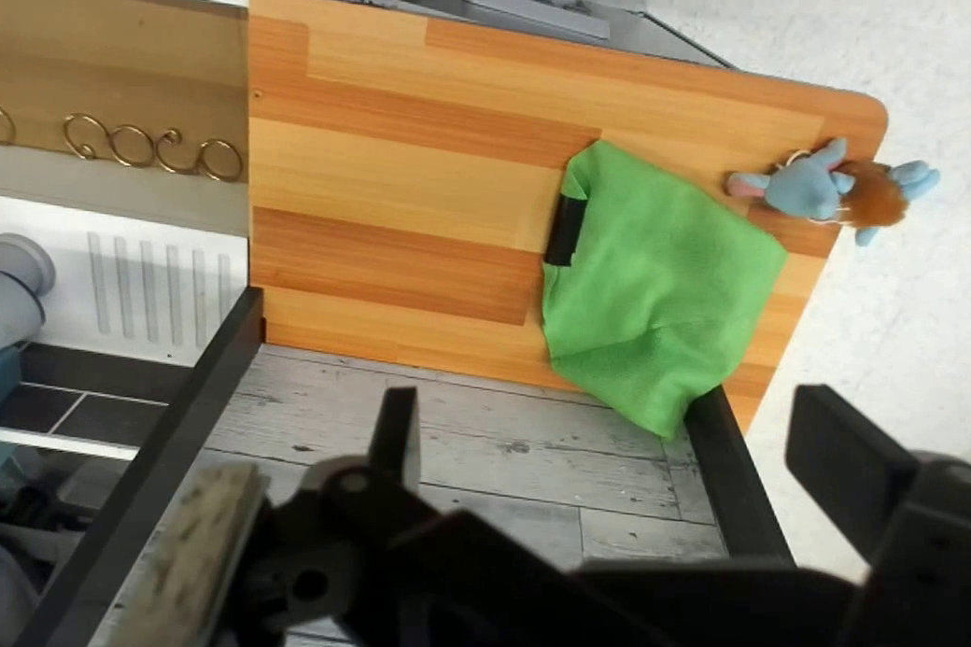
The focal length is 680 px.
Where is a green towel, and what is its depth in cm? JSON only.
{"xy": [658, 280], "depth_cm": 53.2}
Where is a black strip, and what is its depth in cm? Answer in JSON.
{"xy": [565, 231], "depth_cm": 50.0}
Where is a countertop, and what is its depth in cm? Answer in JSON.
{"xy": [402, 187], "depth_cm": 49.4}
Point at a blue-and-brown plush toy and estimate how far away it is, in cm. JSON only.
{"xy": [803, 189], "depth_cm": 46.5}
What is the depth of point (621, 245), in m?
0.51
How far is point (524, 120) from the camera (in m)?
0.47
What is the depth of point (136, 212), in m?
0.51
